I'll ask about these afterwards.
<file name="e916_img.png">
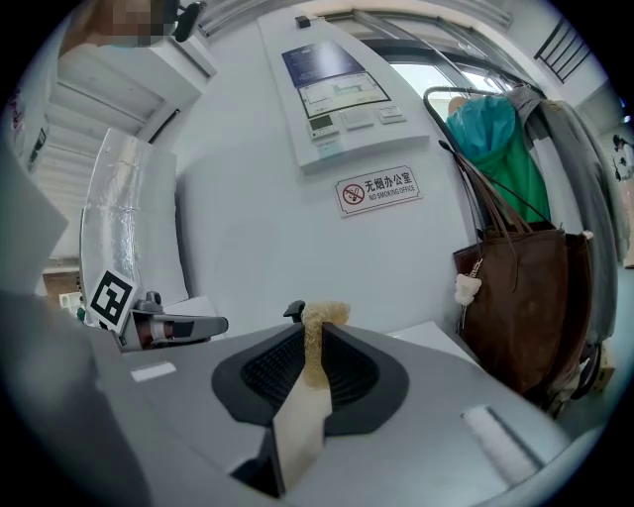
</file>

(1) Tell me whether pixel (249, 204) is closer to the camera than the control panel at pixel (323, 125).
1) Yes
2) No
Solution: 2
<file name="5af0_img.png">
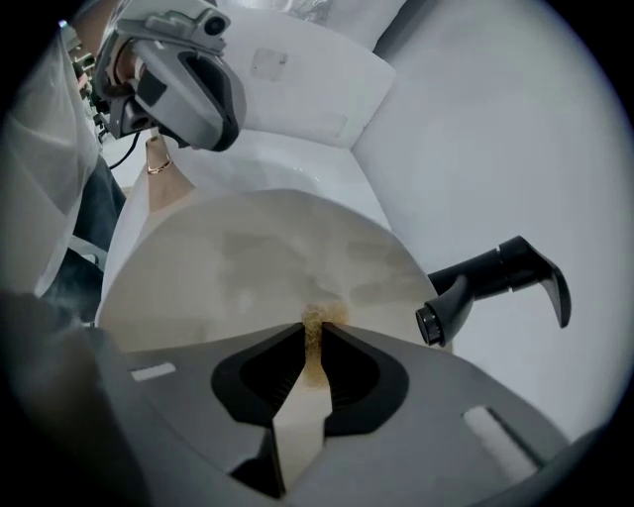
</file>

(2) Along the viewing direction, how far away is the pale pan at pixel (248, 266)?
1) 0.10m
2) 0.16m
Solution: 2
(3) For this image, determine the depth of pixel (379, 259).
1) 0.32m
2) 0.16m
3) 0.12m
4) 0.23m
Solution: 2
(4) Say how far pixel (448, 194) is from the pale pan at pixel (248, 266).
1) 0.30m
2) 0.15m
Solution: 1
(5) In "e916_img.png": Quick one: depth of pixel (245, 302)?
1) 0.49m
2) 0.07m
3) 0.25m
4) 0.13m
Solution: 1
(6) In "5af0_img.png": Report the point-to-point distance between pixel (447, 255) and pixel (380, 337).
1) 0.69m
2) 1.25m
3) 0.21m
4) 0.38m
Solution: 3
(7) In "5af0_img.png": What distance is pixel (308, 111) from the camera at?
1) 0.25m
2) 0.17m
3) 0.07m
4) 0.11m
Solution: 1
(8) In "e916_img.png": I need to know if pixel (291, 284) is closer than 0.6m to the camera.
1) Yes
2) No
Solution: 1
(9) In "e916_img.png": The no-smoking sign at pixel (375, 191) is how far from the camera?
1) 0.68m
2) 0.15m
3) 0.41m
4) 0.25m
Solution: 3
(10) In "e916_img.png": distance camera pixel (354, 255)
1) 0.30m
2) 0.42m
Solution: 2
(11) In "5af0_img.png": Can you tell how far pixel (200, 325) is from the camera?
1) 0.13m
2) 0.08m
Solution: 1
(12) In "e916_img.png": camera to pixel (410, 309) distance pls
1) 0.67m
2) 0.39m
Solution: 2
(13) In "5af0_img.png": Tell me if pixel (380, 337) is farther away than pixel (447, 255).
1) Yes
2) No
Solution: 2
